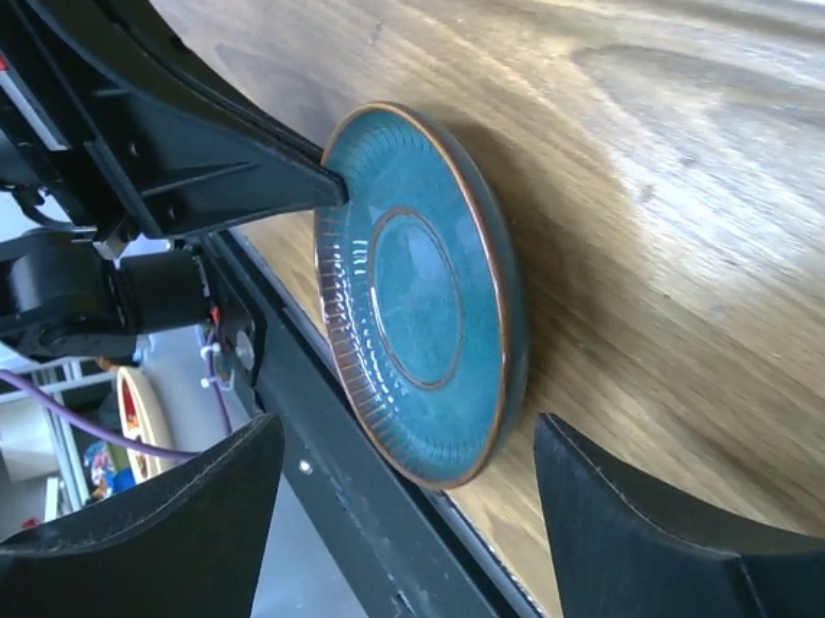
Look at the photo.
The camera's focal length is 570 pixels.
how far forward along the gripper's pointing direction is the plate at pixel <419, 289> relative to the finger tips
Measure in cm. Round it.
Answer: Still 8cm.
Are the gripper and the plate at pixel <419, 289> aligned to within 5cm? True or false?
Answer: true
